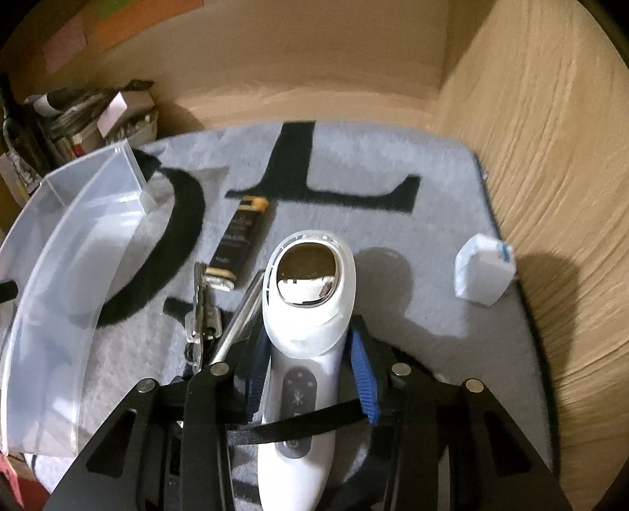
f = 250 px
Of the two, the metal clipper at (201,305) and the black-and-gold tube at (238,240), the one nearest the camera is the metal clipper.
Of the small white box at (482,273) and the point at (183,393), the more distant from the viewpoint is the small white box at (482,273).
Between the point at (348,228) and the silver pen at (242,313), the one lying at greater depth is the point at (348,228).
